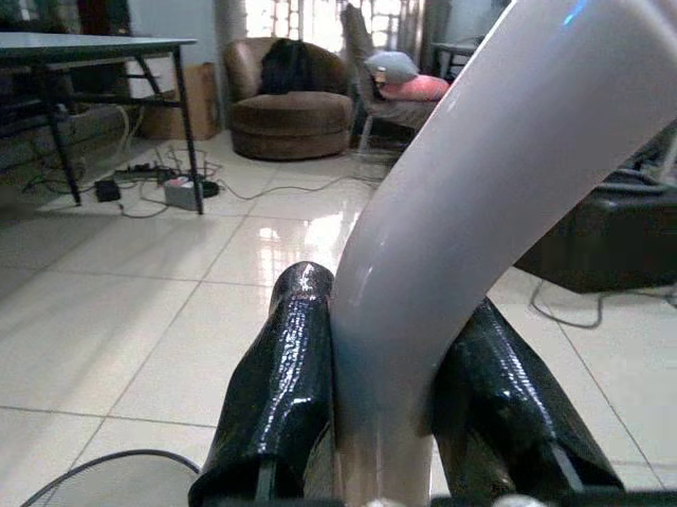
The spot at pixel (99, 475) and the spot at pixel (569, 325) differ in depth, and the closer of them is the spot at pixel (99, 475).
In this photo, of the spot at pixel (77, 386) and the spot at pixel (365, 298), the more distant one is the spot at pixel (77, 386).
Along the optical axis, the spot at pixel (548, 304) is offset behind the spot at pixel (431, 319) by 109.9 cm.
